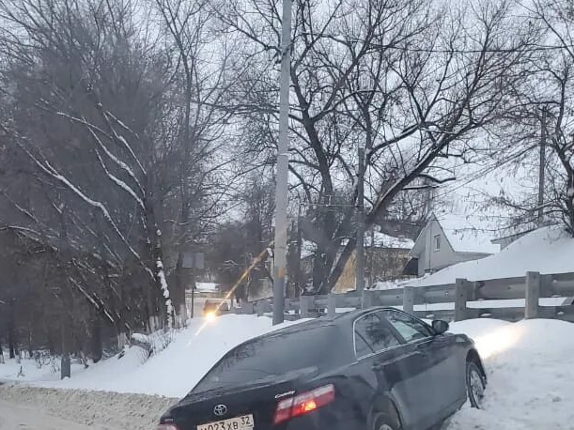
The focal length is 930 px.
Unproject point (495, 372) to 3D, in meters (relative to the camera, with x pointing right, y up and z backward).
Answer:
(2.23, -1.68, -9.93)

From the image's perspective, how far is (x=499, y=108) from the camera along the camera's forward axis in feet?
102

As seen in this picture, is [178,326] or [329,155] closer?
[178,326]

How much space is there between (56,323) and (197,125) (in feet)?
93.1

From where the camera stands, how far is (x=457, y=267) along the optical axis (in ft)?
139

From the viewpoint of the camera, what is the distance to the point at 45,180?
2763 centimetres

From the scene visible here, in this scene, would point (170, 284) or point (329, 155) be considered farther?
point (329, 155)

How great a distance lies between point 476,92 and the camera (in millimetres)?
31779

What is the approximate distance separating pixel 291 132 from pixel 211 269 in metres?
14.4

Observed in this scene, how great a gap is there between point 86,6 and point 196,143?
4976mm

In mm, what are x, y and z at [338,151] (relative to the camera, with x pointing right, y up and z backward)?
(1955, 2396, -35243)

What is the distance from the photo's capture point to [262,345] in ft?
27.2

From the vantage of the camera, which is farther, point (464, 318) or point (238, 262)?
point (238, 262)

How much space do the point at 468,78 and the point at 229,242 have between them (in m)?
14.4

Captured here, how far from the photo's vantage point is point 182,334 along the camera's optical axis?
24.3 metres

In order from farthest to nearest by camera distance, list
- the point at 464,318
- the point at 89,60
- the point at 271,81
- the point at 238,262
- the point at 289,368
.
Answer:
the point at 238,262 > the point at 271,81 > the point at 89,60 > the point at 464,318 > the point at 289,368

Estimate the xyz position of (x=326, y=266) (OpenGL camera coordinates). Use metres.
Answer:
(1.62, -2.10, -38.14)

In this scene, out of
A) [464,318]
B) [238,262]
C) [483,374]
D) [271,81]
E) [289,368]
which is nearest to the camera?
[289,368]

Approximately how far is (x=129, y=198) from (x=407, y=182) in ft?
36.3

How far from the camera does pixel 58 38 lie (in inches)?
1010

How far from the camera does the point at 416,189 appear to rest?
34610 mm

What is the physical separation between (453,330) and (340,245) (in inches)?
964

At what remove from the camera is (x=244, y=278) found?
4480cm
